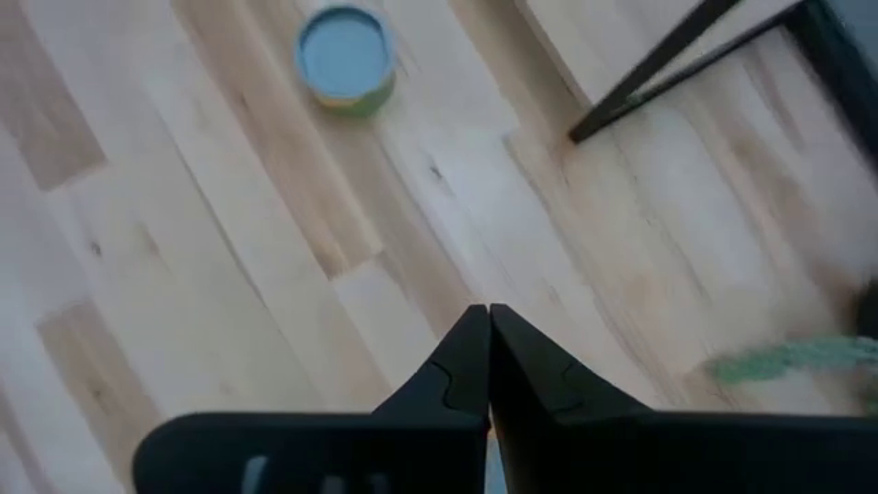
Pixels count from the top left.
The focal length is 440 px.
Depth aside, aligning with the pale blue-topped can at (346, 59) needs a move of 76 millimeters left and 72 millimeters up.
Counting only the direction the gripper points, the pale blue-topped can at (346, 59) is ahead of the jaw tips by 221 millimeters.
